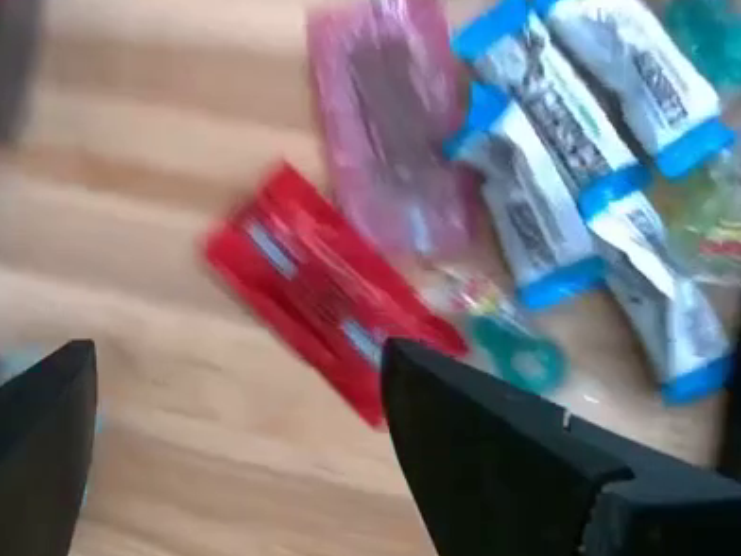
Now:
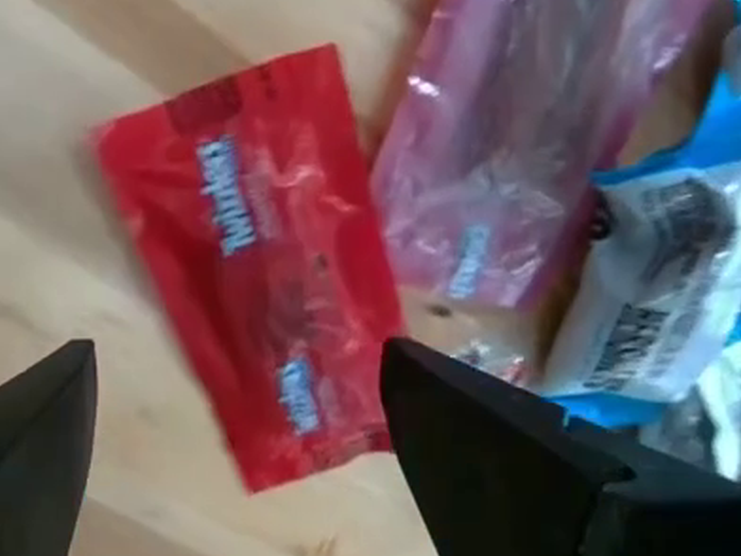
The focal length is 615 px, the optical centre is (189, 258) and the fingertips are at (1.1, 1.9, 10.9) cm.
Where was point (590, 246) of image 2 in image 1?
[481, 191]
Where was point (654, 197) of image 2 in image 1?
[479, 149]
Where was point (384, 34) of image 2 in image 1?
[311, 147]
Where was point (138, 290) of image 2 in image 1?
[252, 319]
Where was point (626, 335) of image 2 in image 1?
[523, 225]
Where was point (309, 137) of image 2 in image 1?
[297, 207]
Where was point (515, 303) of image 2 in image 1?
[467, 242]
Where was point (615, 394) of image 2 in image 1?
[558, 267]
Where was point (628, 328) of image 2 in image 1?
[519, 220]
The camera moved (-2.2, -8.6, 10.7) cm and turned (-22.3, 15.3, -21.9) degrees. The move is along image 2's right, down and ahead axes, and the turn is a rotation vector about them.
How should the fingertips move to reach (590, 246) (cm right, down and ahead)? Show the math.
Match in image 1: (481, 191)
Lens distortion: small
With the camera's turn undone = (481, 191) rotated by (22.3, -15.3, 21.9) degrees = (366, 38)
Shift in x = 366 − 590 = -224 px
Pixels from centre = 366 − 189 = 177 px
Depth = (focal length × move right − pixels from centre × move ahead) / shift = (615 × (-2.2) − 177 × 10.7) / (-224) = (-1353 − 1893.9) / (-224) = -3246.9 / (-224) = 14.5 cm
Right of the camera = (x − centre x) × depth / focal length = (590 − 189) × 14.5 / 615 = 9.5 cm
Down from the camera = (y − centre y) × depth / focal length = (246 − 258) × 14.5 / 615 = -0.3 cm
From the fingertips = (right, down, depth) − fingertips = (9.5, -0.3, 14.5) − (1.1, 1.9, 10.9) = (8.4, -2.2, 3.6) cm
Between the fingers? no
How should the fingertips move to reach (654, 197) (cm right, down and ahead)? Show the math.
Match in image 1: (479, 149)
Lens distortion: small
With the camera's turn undone = (479, 149) rotated by (22.3, -15.3, 21.9) degrees = (385, -4)
Shift in x = 385 − 654 = -269 px
Pixels from centre = 385 − 189 = 196 px
Depth = (focal length × move right − pixels from centre × move ahead) / shift = (615 × (-2.2) − 196 × 10.7) / (-269) = (-1353 − 2097.2) / (-269) = -3450.2 / (-269) = 12.8 cm
Right of the camera = (x − centre x) × depth / focal length = (654 − 189) × 12.8 / 615 = 9.7 cm
Down from the camera = (y − centre y) × depth / focal length = (197 − 258) × 12.8 / 615 = -1.3 cm
From the fingertips = (right, down, depth) − fingertips = (9.7, -1.3, 12.8) − (1.1, 1.9, 10.9) = (8.6, -3.2, 1.9) cm
Between the fingers? no
